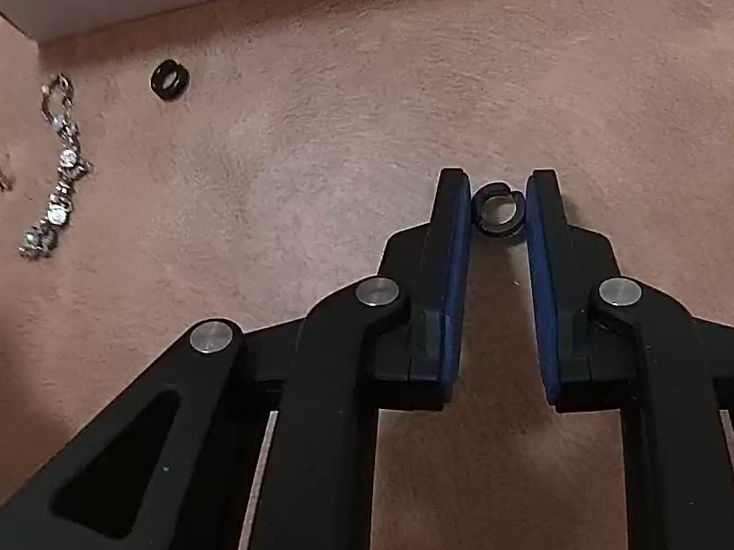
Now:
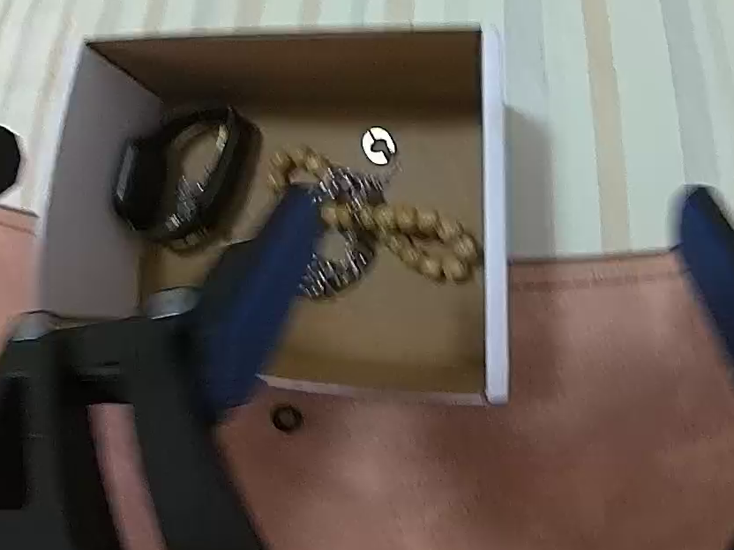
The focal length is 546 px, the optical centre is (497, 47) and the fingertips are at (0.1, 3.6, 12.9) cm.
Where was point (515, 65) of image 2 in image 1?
out of view
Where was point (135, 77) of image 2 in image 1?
out of view
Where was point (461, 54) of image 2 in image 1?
out of view
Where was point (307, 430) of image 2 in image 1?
[195, 90]
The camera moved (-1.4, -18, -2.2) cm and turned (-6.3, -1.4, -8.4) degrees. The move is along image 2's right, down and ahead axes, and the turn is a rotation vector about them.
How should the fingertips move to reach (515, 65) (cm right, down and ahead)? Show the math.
Match in image 1: out of view, so can't triangulate
Depth by eye ~ 25.0 cm
Right of the camera = (x - centre x) * depth / focal length = (515 - 497) * 25.0 / 546 = 0.8 cm
Down from the camera = (y - centre y) * depth / focal length = (65 - 47) * 25.0 / 546 = 0.8 cm
From the fingertips = (right, down, depth) - fingertips = (0.8, 0.8, 25.0) - (0.1, 3.6, 12.9) = (0.7, -2.8, 12.1) cm
Is that point where the fingertips would close? no
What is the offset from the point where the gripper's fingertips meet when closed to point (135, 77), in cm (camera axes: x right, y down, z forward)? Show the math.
Match in image 1: out of view, so can't triangulate
Depth by eye ~ 21.1 cm
Right of the camera ~ -16.7 cm
Down from the camera ~ 1.4 cm
From the fingertips = (right, down, depth) - fingertips = (-16.7, 1.4, 21.1) - (0.1, 3.6, 12.9) = (-16.8, -2.2, 8.2) cm
Is that point where the fingertips would close? no
